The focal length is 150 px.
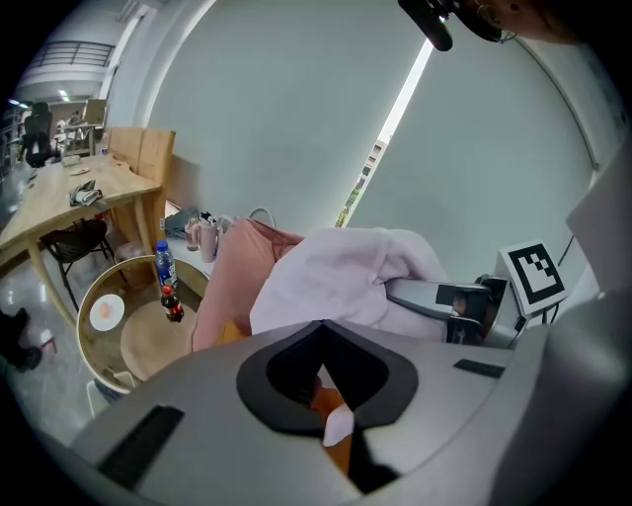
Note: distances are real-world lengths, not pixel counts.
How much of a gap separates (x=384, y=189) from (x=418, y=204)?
0.15m

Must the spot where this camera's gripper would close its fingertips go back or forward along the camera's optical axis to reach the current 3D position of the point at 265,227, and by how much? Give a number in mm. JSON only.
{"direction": "forward", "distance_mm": 208}

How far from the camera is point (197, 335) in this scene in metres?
0.19

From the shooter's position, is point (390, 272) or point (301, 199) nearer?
point (390, 272)

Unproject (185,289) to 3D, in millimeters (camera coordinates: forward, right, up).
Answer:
(628, -706, -204)

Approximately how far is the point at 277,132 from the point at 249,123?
0.560ft

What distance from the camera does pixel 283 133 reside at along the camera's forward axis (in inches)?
21.90

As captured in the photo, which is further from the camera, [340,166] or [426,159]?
[340,166]

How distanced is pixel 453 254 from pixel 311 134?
2.724 feet

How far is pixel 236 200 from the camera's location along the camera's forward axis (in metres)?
0.73

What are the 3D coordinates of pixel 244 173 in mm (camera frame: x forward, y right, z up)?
(662, -371, 393)

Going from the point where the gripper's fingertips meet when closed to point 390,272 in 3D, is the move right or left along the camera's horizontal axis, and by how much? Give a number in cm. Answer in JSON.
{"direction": "right", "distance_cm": 6.3}

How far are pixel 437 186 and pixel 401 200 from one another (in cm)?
16.6

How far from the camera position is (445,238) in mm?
532

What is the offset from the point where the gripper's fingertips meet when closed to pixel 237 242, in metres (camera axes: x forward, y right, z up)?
(0.152, -0.160, 0.069)

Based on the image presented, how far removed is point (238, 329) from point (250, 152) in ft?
2.47

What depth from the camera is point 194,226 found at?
58.6cm

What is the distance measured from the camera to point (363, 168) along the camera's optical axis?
1.872 feet

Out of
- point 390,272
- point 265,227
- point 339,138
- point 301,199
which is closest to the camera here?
point 390,272

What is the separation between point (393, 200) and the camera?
52.4cm

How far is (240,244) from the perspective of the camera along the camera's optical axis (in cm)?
26.4

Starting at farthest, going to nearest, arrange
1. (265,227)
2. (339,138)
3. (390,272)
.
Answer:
1. (339,138)
2. (265,227)
3. (390,272)

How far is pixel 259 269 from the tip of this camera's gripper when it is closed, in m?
0.22

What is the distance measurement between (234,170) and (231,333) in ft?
2.54

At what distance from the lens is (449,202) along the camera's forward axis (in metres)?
0.47

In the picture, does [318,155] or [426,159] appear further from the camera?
[318,155]

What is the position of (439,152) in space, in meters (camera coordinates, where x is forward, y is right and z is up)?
(0.415, 0.469, 0.378)
